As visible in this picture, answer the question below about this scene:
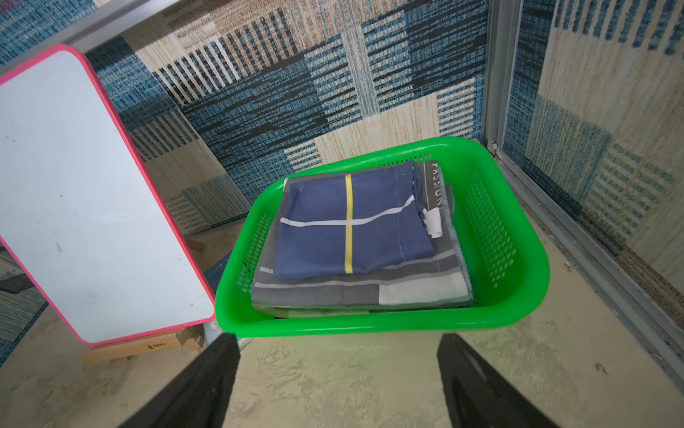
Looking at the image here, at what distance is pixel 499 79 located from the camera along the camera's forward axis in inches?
16.31

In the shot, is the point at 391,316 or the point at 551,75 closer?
the point at 391,316

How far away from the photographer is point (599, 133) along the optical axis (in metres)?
0.29

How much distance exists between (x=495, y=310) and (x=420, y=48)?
1.288 feet

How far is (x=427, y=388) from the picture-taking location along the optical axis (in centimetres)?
26.6

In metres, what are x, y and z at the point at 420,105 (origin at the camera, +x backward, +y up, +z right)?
(-0.467, 0.193, 0.160)

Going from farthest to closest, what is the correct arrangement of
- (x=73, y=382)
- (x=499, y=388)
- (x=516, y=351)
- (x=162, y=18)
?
(x=73, y=382) > (x=162, y=18) > (x=516, y=351) > (x=499, y=388)

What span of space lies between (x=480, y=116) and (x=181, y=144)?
2.020ft

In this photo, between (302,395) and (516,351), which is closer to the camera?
(516,351)

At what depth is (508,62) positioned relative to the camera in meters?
0.40

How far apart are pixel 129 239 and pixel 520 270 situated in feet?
1.54

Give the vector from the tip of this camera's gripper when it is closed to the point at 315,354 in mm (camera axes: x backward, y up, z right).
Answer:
(-235, -132, -31)

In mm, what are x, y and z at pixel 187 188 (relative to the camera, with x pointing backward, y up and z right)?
(-566, 51, -354)

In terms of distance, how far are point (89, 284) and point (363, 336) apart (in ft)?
1.36

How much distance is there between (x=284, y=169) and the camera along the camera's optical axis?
546 millimetres

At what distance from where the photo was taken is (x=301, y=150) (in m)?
0.52

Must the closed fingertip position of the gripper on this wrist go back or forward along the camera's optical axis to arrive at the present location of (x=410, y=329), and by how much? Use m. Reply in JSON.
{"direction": "forward", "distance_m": 0.127}

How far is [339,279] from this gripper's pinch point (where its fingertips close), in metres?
0.21

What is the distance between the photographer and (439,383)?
265 mm

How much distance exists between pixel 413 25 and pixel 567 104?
24.6 cm

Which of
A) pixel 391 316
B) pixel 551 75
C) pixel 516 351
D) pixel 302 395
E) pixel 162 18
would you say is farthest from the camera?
pixel 162 18

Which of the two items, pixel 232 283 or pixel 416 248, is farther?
pixel 232 283

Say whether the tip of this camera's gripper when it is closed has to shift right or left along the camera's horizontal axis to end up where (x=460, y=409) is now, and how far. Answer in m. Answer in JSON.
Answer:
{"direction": "right", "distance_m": 0.042}

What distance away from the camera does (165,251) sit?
0.33 meters

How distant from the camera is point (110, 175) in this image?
0.30m

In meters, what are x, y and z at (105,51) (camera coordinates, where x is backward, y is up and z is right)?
(-0.387, 0.241, -0.375)

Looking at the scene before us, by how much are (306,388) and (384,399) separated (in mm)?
100
